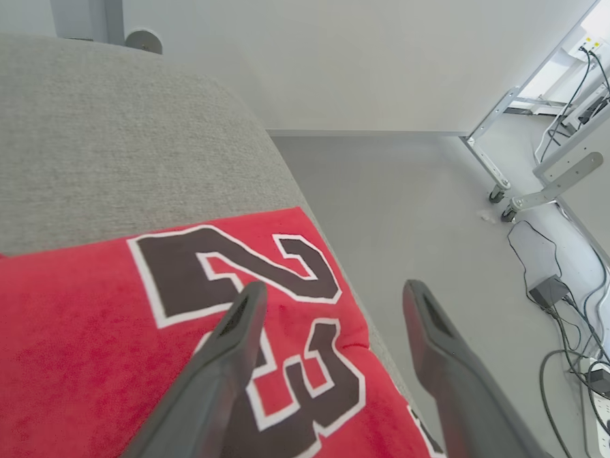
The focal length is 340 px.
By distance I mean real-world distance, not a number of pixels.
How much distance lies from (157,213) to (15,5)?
29.3cm

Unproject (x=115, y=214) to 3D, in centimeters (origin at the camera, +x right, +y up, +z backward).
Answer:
(-11.2, 0.8, -20.6)

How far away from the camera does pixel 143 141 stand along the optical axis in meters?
0.232

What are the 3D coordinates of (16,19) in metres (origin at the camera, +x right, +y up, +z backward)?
(-0.280, 0.203, -0.328)

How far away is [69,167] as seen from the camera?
211mm

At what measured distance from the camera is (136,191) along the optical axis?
0.216 m

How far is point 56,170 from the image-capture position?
0.207m

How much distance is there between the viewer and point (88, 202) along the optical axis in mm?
203

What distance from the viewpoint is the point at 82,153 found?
219 millimetres

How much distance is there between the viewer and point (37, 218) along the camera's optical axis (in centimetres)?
18.7

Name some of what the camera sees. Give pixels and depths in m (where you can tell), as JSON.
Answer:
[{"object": "floor", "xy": [422, 211]}, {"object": "grey cushion", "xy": [26, 123], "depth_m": 0.219}]

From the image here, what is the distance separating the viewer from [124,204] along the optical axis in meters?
0.211
